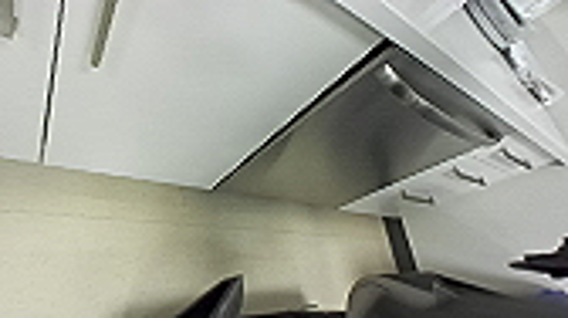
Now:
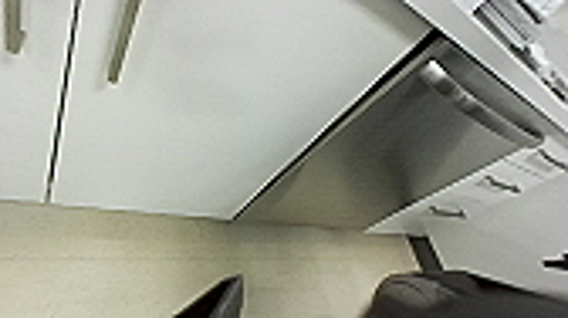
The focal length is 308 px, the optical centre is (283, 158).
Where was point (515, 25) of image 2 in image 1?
[498, 25]
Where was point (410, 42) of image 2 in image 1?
[366, 45]
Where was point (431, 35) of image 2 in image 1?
[384, 42]
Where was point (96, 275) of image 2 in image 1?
[84, 230]
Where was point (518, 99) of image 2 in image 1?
[473, 103]
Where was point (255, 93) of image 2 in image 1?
[227, 81]
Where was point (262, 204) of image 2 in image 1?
[241, 177]
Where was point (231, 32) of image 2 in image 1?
[202, 28]
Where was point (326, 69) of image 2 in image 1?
[291, 64]
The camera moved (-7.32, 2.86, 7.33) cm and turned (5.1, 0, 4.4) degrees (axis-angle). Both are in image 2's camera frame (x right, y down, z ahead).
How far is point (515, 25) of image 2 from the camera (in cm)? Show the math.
Same point in image 1: (498, 25)
Lens distortion: small
With the camera's turn undone = (498, 25) rotated by (-5.1, 0, -4.4) degrees = (481, 41)
Parallax in x = 481 - 515 = -34 px
Pixels from centre = 481 - 283 = 198 px
Depth = (focal length · move right - pixels from centre · move ahead) / parallax = (308 · (-7.32) - 198 · 7.33) / (-34) = (-2254.56 - 1451.34) / (-34) = -3705.9 / (-34) = 109.0 cm
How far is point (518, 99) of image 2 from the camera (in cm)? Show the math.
Same point in image 1: (473, 103)
Lens distortion: small
With the camera's turn undone = (473, 103) rotated by (-5.1, 0, -4.4) degrees = (467, 117)
Parallax in x = 467 - 518 = -51 px
Pixels from centre = 467 - 283 = 184 px
Depth = (focal length · move right - pixels from centre · move ahead) / parallax = (308 · (-7.32) - 184 · 7.33) / (-51) = (-2254.56 - 1348.72) / (-51) = -3603.28 / (-51) = 70.7 cm
